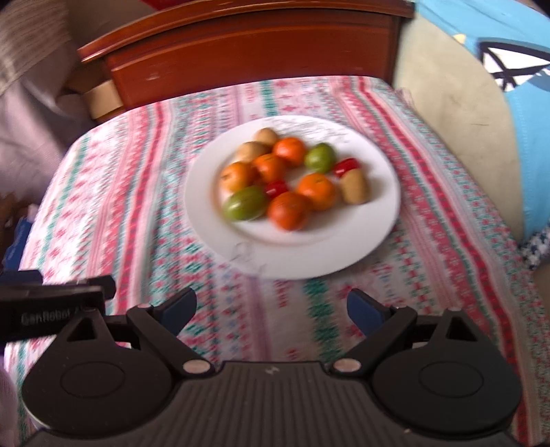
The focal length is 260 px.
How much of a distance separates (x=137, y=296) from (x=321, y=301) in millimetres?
153

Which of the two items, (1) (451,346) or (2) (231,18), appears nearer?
(1) (451,346)

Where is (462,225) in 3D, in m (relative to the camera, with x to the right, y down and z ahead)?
(0.186, -0.006, 0.199)

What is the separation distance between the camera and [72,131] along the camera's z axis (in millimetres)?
410

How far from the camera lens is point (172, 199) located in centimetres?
24.7

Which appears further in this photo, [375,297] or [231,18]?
[231,18]

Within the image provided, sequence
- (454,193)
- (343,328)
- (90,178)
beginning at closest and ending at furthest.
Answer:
(343,328) < (454,193) < (90,178)

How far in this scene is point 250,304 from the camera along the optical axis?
184mm

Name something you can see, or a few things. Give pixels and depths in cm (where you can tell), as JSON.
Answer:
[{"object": "dark wooden headboard", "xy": [248, 52], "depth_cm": 29.8}, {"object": "white plate", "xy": [303, 258], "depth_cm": 19.1}, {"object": "blue cushion", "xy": [529, 113]}]

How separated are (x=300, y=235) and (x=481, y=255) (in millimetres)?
174

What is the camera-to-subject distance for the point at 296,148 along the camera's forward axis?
0.236 meters

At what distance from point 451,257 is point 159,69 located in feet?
1.410

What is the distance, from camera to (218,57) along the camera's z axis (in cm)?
29.9

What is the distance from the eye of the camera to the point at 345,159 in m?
0.234

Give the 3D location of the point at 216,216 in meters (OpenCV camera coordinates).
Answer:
(-0.049, -0.014, 0.222)

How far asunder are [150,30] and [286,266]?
1.123 feet

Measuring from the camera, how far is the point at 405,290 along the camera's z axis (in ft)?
0.583

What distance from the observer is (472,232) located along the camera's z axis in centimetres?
19.3
